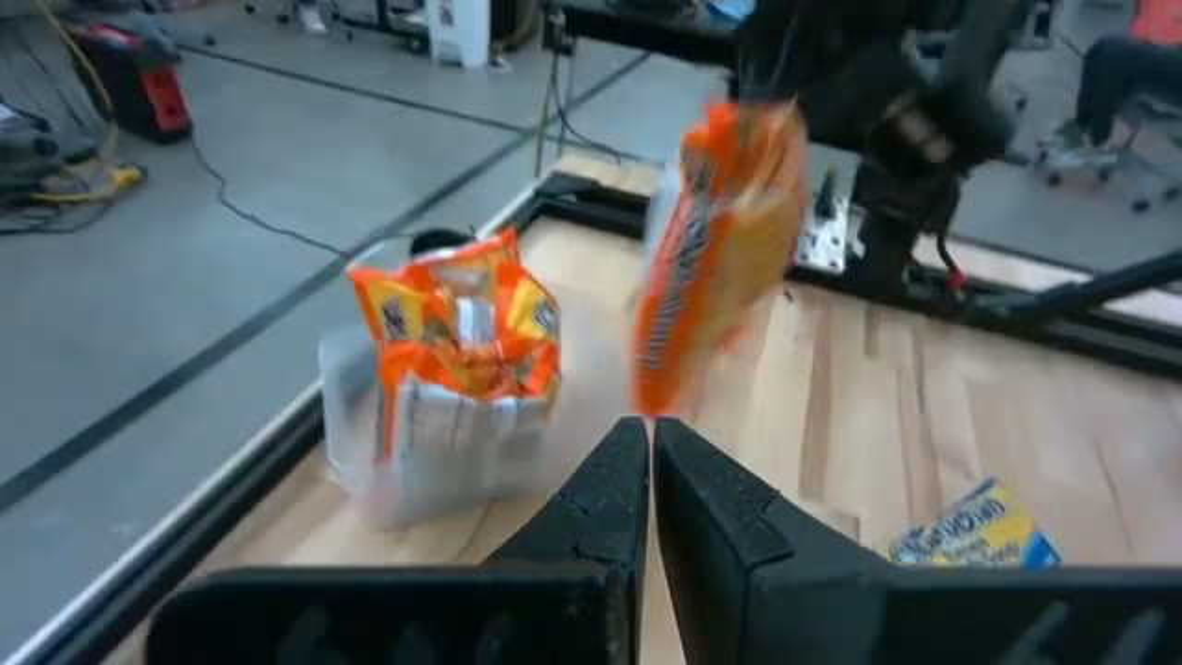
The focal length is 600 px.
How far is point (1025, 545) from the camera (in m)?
0.350
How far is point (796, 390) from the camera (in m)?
0.494
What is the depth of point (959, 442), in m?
0.464
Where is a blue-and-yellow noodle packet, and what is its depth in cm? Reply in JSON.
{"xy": [983, 534], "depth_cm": 35.2}
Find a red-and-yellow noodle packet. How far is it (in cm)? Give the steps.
Position in the image: (457, 311)
Endpoints: (379, 358), (558, 331)
Span in the image = √((558 − 379)² + (358 − 331)²) = 181 px
Physical span ≈ 10.2 cm
Distance from the camera = focal length × physical span / span in the image = 600 × 10.2 / 181 = 33.8 cm
